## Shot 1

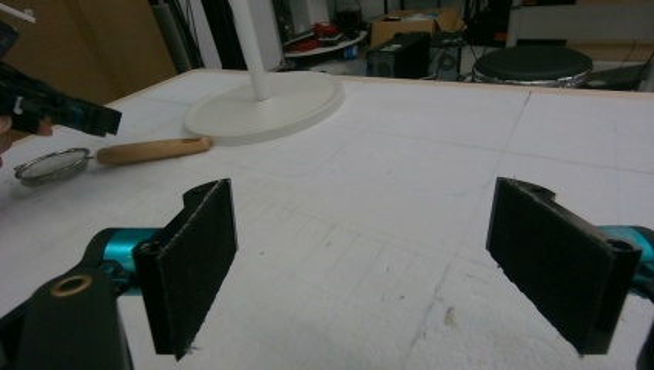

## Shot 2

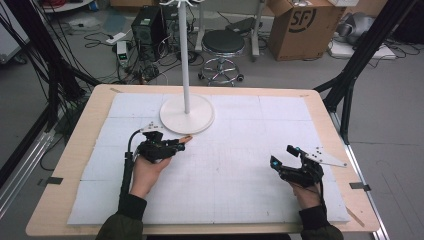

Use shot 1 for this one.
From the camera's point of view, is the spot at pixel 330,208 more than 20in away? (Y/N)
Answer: N
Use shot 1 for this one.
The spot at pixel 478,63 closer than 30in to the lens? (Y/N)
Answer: N
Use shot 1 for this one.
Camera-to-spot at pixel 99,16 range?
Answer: around 67.1in
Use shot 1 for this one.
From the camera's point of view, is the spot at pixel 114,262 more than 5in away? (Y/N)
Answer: N
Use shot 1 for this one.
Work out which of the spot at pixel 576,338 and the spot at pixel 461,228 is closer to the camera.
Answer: the spot at pixel 576,338
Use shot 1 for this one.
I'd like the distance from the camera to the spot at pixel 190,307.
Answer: around 2.9in
